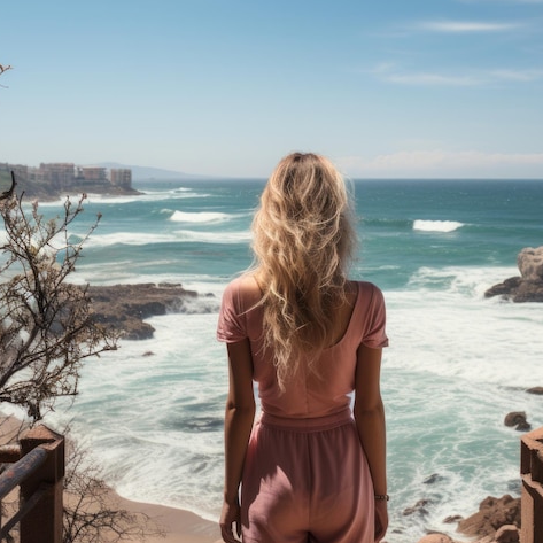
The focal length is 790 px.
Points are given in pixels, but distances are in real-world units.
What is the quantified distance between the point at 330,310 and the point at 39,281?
12.4 feet

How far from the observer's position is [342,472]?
7.41 feet

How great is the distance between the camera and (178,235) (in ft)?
171

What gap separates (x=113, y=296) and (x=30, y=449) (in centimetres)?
2468

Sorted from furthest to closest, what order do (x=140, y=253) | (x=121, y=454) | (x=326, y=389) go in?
(x=140, y=253) → (x=121, y=454) → (x=326, y=389)

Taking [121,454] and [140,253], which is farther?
[140,253]

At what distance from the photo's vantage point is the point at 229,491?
2.37 metres

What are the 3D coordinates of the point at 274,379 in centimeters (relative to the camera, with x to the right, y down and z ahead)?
(1, 31, 228)

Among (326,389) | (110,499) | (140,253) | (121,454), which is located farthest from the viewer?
(140,253)

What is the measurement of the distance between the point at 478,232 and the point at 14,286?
50.3m

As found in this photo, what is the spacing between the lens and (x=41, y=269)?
18.1ft

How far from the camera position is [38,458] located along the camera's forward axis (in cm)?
236

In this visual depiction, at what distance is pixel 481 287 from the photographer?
31.3m

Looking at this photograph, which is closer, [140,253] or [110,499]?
[110,499]

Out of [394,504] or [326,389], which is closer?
[326,389]

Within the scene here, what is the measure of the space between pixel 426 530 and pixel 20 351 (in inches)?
242

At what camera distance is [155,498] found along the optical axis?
10.6 meters

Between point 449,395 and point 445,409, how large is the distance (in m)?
1.00

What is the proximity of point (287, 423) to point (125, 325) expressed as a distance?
19.7 m

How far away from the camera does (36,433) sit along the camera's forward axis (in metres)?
2.44

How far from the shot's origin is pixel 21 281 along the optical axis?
5.95 metres

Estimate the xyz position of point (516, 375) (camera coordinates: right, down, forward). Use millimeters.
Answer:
(5281, 2258, 16835)

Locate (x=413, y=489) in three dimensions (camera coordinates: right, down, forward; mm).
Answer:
(1968, 3016, 10844)
